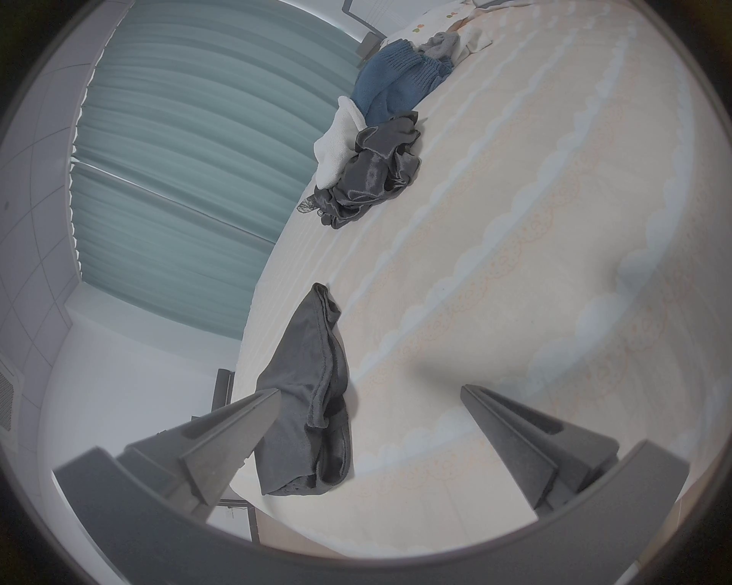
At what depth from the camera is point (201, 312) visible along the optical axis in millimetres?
1942

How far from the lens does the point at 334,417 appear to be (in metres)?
0.158

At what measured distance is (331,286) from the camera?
278mm

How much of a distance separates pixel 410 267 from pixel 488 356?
0.095m

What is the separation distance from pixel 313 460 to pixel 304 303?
0.203m

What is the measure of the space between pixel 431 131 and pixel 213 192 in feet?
5.671

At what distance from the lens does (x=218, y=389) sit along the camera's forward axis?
186.1 cm

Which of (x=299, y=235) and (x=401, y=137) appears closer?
(x=401, y=137)

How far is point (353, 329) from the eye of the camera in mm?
202

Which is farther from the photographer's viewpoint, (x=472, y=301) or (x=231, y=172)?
(x=231, y=172)

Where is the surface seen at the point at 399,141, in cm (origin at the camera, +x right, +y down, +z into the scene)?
(4.0, -17.9, 19.7)

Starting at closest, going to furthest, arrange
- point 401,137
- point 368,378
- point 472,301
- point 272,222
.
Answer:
point 472,301, point 368,378, point 401,137, point 272,222

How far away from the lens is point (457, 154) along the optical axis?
0.156 meters

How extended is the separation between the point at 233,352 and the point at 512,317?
9.644 ft

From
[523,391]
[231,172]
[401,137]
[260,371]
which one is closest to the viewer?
[523,391]

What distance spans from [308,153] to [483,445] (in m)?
1.676

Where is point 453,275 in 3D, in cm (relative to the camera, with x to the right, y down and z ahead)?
(6.0, -1.2, 12.7)

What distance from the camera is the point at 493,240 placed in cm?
10.9

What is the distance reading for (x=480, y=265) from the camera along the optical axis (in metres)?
0.112

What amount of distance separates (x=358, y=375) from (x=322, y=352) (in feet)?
0.183

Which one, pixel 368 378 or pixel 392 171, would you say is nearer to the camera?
pixel 368 378

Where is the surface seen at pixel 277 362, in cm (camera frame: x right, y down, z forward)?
(-14.0, 11.1, 29.0)

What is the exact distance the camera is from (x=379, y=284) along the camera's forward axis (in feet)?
0.628
